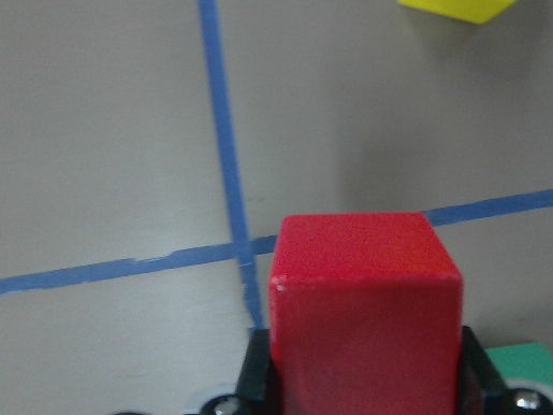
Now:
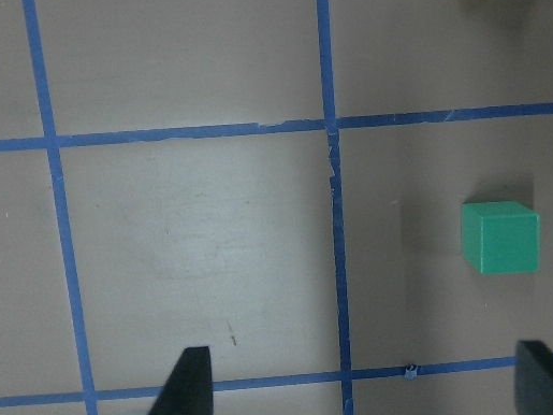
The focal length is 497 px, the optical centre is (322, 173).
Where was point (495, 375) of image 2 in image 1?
out of view
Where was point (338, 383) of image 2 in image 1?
out of view
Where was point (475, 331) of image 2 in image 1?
out of view
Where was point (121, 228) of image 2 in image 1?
out of view
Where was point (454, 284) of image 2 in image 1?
out of view
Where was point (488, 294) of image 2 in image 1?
out of view
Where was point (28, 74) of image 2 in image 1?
out of view
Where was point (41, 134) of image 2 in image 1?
out of view
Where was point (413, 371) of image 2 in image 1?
out of view
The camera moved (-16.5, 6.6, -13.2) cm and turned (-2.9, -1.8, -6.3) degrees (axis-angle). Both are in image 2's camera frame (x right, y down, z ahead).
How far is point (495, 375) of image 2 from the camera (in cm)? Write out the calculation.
Match in image 1: out of view, so can't triangulate
Depth by eye ≈ 47.8 cm
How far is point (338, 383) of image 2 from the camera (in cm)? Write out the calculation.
Match in image 1: out of view, so can't triangulate
Depth by eye ≈ 47.3 cm
